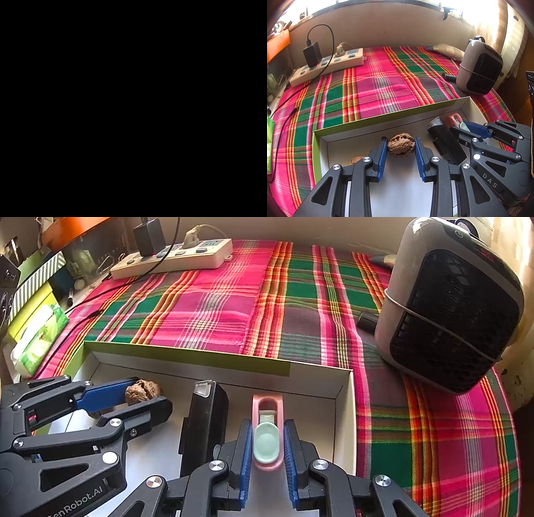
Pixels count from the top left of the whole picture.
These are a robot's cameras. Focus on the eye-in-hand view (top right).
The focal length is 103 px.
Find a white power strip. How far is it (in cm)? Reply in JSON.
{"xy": [334, 67], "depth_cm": 20.6}
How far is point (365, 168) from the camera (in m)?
0.068
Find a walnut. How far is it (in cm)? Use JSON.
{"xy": [401, 144], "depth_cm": 10.4}
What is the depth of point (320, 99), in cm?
16.0
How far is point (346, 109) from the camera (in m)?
0.152
